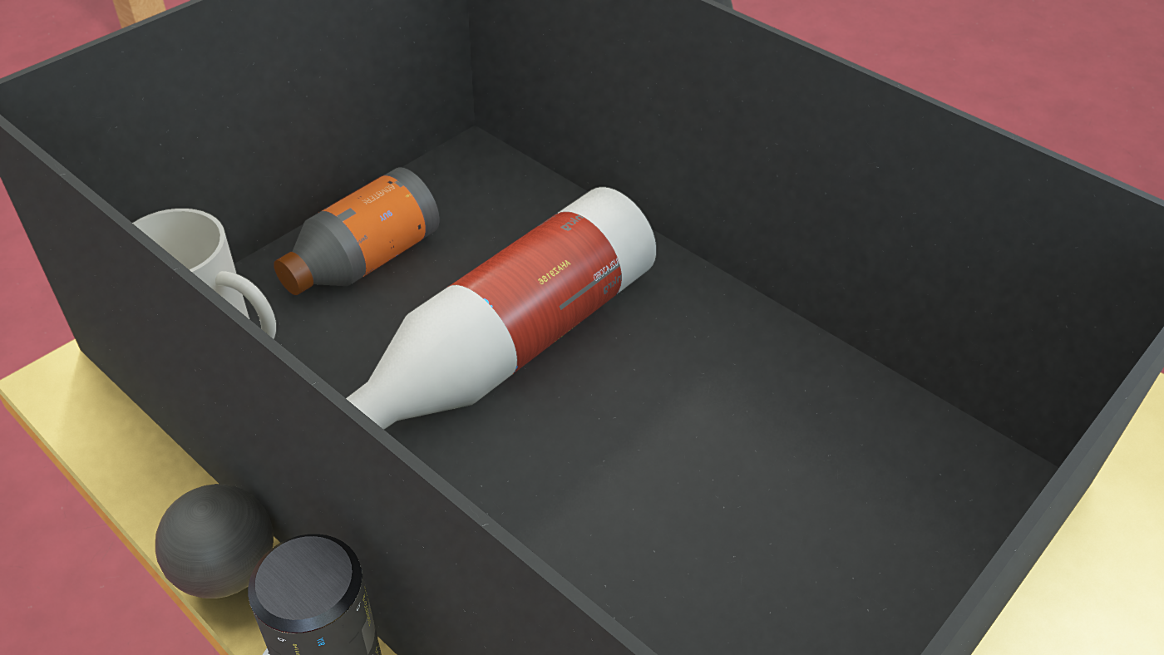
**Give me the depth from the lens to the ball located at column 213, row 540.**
Roughly 601mm.

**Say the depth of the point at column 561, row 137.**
Roughly 905mm.

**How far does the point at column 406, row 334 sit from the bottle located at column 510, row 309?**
Roughly 71mm.

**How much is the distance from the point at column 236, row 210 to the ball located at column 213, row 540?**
Roughly 309mm.

